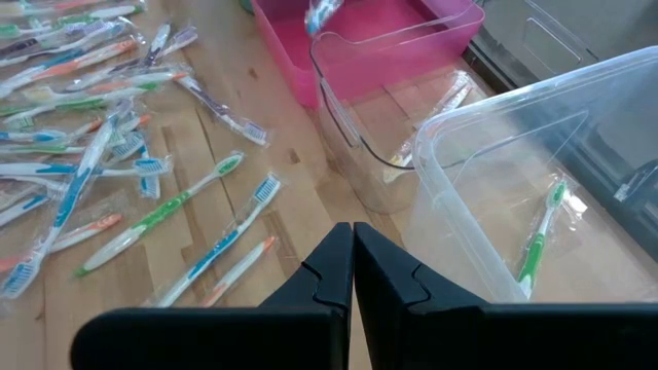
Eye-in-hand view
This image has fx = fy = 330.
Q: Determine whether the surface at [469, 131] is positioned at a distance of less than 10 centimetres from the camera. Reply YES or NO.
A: NO
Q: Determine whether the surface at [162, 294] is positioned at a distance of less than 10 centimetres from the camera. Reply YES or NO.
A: NO
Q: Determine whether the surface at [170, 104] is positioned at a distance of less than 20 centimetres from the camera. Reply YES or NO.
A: NO
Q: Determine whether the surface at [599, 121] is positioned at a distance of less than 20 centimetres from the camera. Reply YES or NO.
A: NO
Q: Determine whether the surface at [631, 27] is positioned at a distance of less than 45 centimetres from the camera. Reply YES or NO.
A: YES
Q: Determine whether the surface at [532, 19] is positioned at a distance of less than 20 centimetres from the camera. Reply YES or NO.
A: NO
